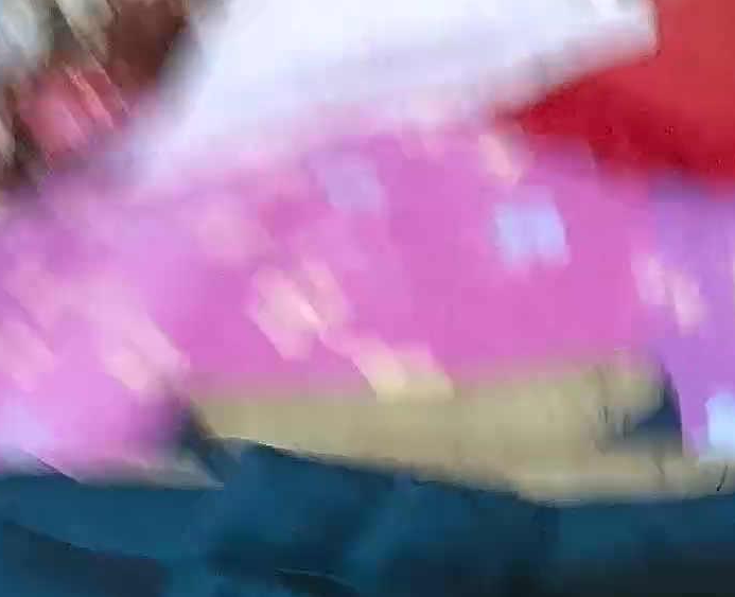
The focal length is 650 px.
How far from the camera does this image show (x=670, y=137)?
34.1 centimetres

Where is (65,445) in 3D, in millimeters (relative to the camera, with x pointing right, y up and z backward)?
(-157, -64, -306)

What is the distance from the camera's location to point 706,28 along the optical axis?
361mm

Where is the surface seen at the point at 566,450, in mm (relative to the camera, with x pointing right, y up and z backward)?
(71, -54, -223)

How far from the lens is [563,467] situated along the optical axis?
21.8 cm

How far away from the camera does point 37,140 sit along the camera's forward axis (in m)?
0.707

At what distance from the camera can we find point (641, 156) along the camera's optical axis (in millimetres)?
340

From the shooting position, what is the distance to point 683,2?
0.385 metres

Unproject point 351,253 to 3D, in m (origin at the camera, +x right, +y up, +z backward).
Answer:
(-0.009, 0.024, -0.347)

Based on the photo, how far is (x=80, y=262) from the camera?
44.5cm

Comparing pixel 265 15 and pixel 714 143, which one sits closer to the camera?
pixel 714 143

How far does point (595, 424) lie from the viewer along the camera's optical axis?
0.747ft

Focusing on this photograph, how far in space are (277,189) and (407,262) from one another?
5.34 inches

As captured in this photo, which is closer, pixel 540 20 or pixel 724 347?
pixel 724 347

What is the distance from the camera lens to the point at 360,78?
47.5cm

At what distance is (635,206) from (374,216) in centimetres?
14.0

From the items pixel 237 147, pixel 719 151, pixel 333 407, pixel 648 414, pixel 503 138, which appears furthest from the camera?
pixel 237 147

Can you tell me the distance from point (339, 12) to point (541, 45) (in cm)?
17.2

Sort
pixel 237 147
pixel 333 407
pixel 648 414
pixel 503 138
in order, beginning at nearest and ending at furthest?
1. pixel 648 414
2. pixel 333 407
3. pixel 503 138
4. pixel 237 147

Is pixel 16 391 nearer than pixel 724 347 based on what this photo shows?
No

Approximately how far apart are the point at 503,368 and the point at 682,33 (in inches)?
10.47

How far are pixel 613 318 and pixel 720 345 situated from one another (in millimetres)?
47

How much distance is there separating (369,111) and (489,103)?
0.089 meters
